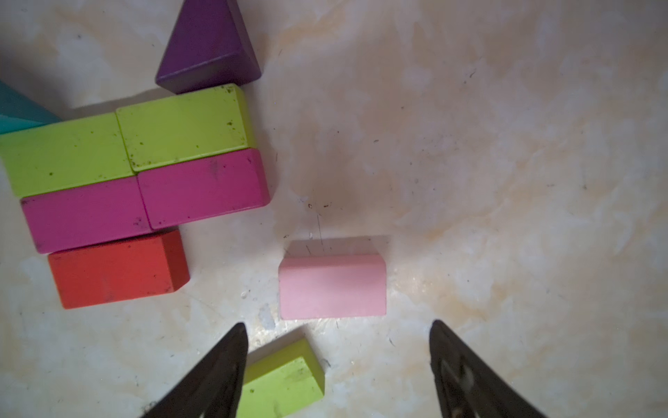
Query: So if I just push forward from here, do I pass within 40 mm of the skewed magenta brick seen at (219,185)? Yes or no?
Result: no
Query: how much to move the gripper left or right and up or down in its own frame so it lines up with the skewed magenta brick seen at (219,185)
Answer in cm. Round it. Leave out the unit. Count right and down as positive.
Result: -6, -4
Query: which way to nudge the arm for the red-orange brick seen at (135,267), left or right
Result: left
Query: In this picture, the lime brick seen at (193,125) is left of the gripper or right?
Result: left
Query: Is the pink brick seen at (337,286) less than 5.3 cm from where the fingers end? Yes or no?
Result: yes
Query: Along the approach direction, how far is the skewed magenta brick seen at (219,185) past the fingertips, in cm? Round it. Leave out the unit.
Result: 5
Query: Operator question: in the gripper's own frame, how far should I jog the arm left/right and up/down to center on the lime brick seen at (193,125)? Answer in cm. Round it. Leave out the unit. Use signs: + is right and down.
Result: -7, -7
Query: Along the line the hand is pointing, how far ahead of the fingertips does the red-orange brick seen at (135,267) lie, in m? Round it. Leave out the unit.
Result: 0.03
